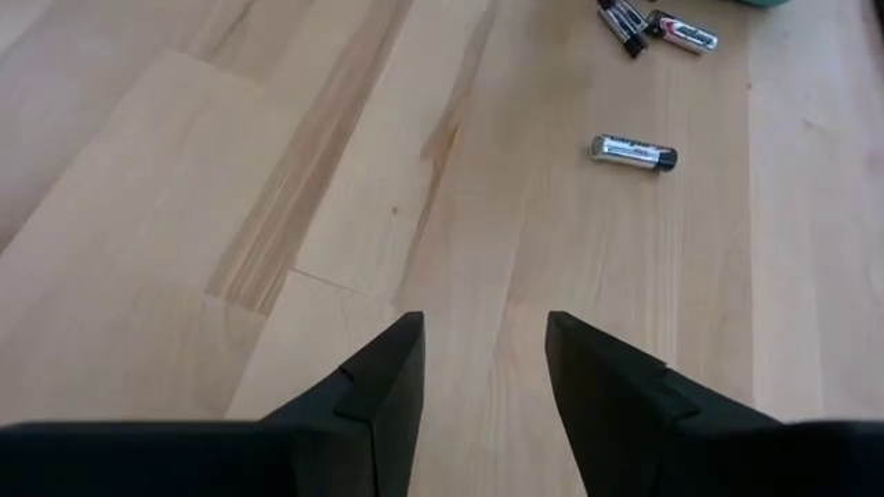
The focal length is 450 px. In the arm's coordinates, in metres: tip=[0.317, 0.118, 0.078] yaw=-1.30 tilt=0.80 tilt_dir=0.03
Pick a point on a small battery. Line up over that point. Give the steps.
Small battery: at (615, 149)
Where the gripper would land: (420, 376)
Gap right in the image: about 0.107 m
Gap up in the image: about 0.126 m
Image right, in the arm's axes = (cos(yaw), sin(yaw)) = (cos(-1.30), sin(-1.30)) = (0.267, -0.964)
Image up, in the arm's axes = (-sin(yaw), cos(yaw)) = (0.964, 0.267)
Move = gap right * image right + gap up * image up = 0.107 * (0.267, -0.964) + 0.126 * (0.964, 0.267) = (0.150, -0.070) m
Goal = tip + move = (0.317, 0.118) + (0.150, -0.070) = (0.467, 0.048) m
Distance to move = sqrt(0.150^2 + (-0.070)^2) = 0.166 m
Lined up already (within 0.02 m)? 0.166 >= 0.02, so no
